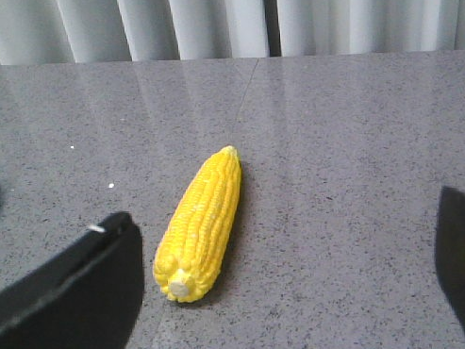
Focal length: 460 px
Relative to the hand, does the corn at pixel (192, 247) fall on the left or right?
left
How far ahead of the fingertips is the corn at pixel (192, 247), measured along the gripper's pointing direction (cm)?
18.8
